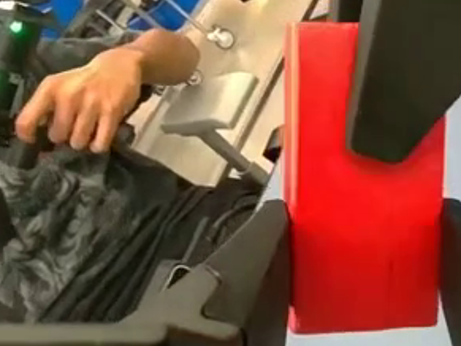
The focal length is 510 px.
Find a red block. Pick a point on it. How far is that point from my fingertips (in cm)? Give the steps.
Where the fingertips would meet: pixel (358, 220), depth ≈ 10.9 cm
Red block: pixel (365, 202), depth ≈ 10.0 cm
Ahead = object depth − fingertip depth = 10.0 − 10.9 = -0.9 cm
Right of the fingertips ≈ 0.0 cm
Down from the fingertips ≈ -0.5 cm
Straight-line distance = √(ahead² + right² + down²) = √((-0.9)² + 0.0² + (-0.5)²) = 1.0 cm
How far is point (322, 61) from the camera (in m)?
0.098
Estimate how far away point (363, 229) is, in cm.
10.0
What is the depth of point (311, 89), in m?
0.099
